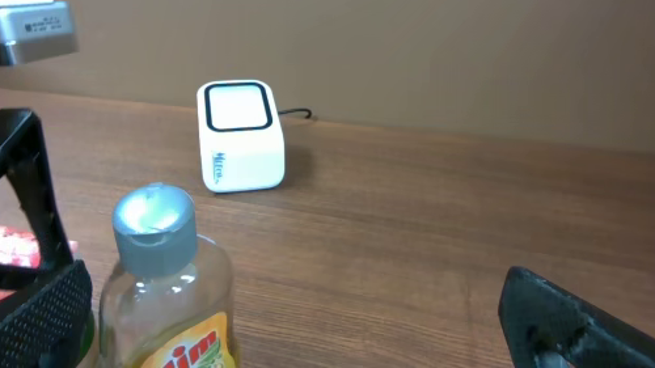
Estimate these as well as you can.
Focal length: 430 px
Going by the hand-eye camera, the hand must shift toward the bottle located at (167, 291) down.
The remaining forward travel before the fingers are even with the white barcode scanner is 13.8 in.
Projected onto the approach axis, the distance from the fingertips to the bottle located at (167, 291) comes to 2.1 in.
Compared with the fingertips, the white barcode scanner sits off to the side by 2.5 in to the left.
Relative to the gripper, the bottle located at (167, 291) is on the left.
